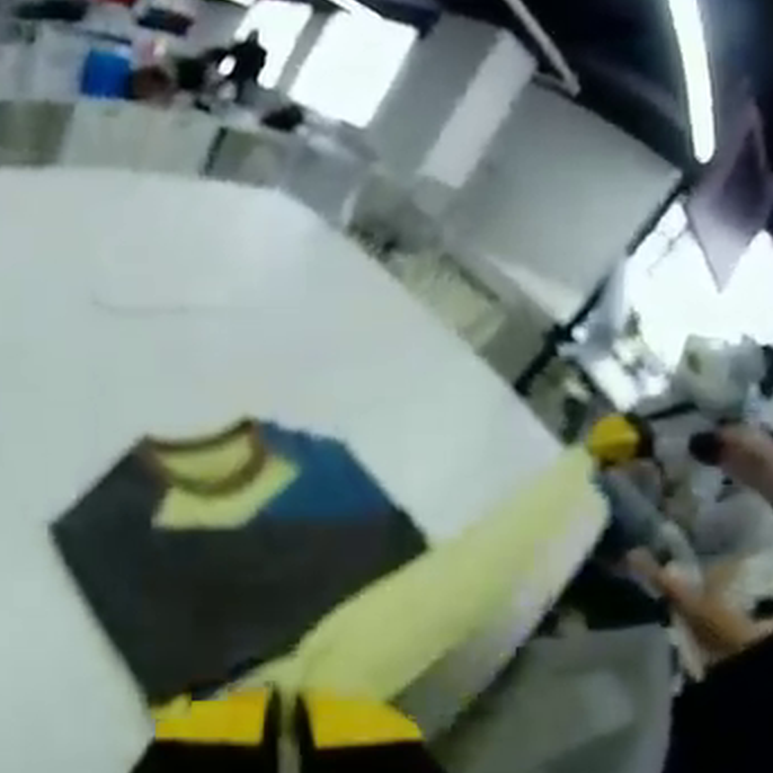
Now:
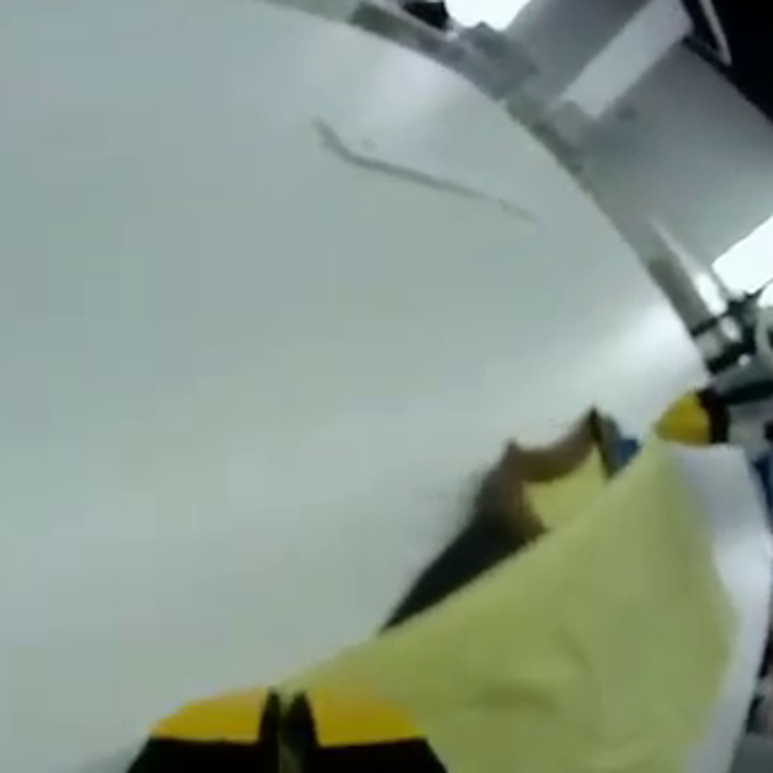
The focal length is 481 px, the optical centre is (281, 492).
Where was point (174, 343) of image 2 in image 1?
[3, 422]
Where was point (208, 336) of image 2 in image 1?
[16, 418]
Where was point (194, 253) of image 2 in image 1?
[14, 386]
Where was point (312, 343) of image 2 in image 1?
[59, 416]
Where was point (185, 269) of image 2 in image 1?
[10, 394]
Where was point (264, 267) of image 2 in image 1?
[44, 387]
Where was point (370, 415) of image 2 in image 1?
[81, 439]
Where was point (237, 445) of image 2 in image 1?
[22, 453]
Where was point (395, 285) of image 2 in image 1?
[112, 382]
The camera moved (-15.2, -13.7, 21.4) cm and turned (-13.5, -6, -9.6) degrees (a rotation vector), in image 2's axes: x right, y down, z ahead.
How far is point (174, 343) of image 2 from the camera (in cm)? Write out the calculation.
In image 1: (3, 422)
Lens distortion: too large to triangulate
Depth ≈ 15.4 cm
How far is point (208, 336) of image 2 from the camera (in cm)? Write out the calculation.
In image 1: (16, 418)
Lens distortion: too large to triangulate
Depth ≈ 16.1 cm
